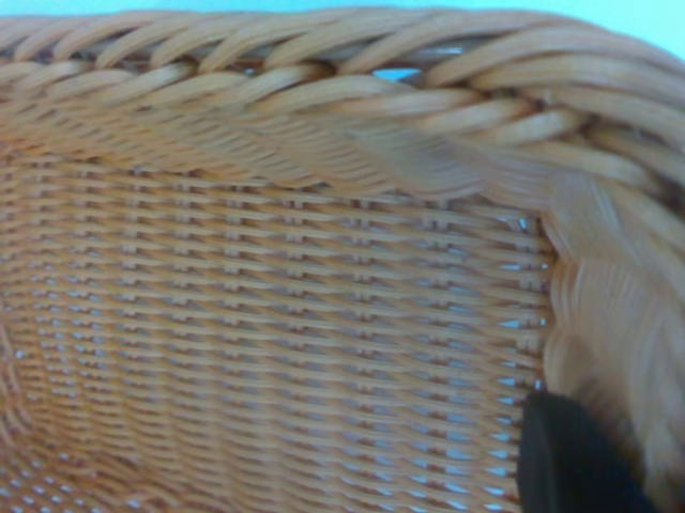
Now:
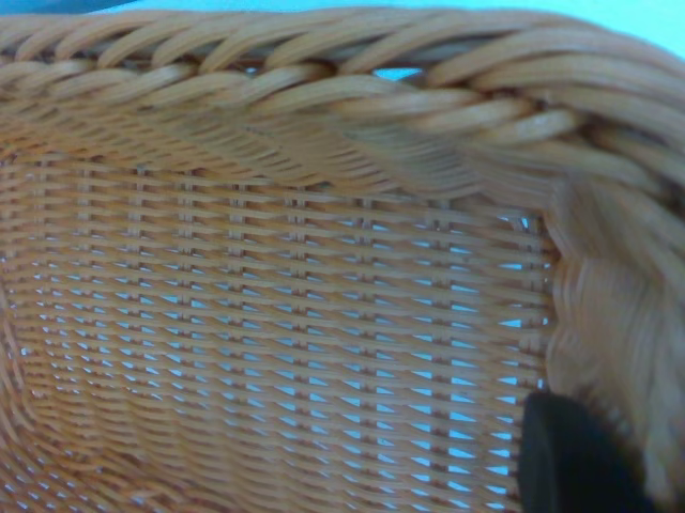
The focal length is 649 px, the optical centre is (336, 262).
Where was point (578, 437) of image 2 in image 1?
on the gripper
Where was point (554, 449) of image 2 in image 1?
on the gripper
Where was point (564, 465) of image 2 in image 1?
on the gripper
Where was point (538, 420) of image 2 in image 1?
on the gripper
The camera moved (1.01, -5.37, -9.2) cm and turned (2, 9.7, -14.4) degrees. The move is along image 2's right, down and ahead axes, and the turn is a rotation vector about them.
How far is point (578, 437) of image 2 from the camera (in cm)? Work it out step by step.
Match in image 1: it moves with the camera, so can't triangulate
Depth ≈ 10.3 cm
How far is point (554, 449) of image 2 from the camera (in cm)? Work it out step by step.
Match in image 1: it moves with the camera, so can't triangulate
Depth ≈ 10.1 cm
